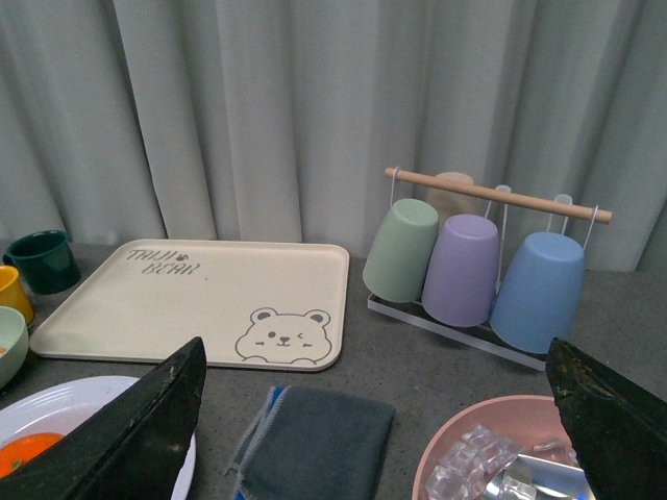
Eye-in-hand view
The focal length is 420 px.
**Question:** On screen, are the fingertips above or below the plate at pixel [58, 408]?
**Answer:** Above.

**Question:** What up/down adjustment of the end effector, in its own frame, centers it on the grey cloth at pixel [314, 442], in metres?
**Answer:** Down: 0.263 metres.

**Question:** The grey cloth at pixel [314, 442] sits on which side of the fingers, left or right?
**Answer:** Left.

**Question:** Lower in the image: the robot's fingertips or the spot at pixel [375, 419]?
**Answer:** The spot at pixel [375, 419].

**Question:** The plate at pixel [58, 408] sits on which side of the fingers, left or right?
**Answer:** Left.

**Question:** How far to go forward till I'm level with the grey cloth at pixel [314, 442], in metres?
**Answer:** About 0.162 metres.

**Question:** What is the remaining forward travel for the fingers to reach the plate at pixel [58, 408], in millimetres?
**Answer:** About 203 millimetres.

